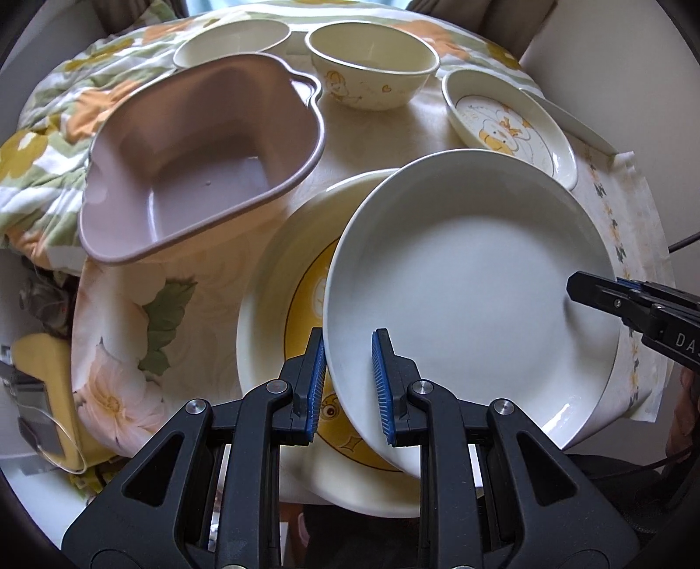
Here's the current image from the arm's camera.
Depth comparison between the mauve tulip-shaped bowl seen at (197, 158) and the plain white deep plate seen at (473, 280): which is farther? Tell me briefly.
The mauve tulip-shaped bowl is the farther one.
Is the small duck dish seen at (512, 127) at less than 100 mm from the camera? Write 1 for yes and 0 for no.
0
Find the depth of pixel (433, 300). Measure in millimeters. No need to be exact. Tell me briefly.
Depth: 132 mm.
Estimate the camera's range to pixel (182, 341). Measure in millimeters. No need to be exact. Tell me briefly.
135 mm from the camera.
